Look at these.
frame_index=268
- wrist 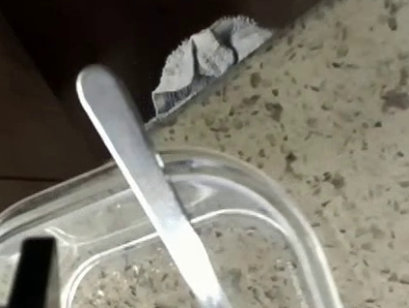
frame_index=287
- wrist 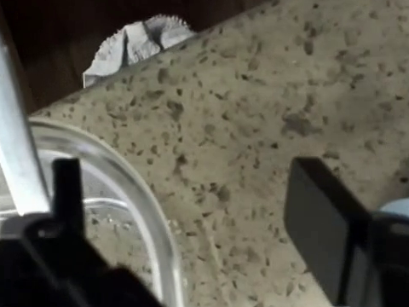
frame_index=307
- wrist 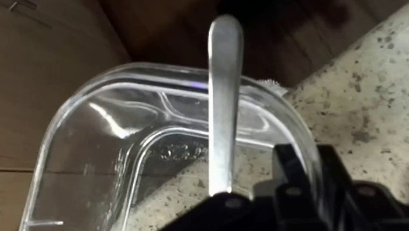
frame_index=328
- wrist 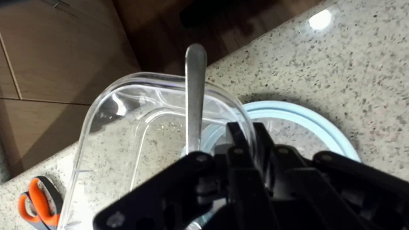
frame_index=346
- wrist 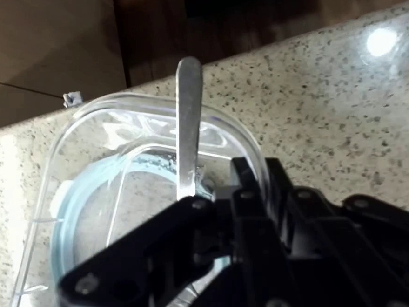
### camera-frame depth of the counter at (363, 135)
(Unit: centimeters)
Somewhere near 25.5cm.

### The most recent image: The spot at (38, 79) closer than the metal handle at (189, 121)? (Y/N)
N

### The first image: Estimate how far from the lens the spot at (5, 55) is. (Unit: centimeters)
Estimated at 104.0cm.

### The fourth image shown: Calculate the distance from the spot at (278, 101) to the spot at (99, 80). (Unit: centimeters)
That's roughly 74.3cm.

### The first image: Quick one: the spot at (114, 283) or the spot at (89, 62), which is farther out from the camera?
The spot at (89, 62) is more distant.

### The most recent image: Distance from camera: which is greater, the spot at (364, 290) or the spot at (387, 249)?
The spot at (387, 249) is the more distant one.

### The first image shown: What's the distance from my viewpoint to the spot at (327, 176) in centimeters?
Roughly 25.6cm from the viewpoint.

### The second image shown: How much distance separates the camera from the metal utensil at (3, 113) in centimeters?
About 16.2cm.

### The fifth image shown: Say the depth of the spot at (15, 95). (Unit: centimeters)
The camera is 75.3cm from the spot at (15, 95).

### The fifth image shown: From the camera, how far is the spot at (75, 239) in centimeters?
The spot at (75, 239) sits about 34.4cm away.

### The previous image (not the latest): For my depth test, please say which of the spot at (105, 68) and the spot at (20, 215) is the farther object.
The spot at (105, 68).

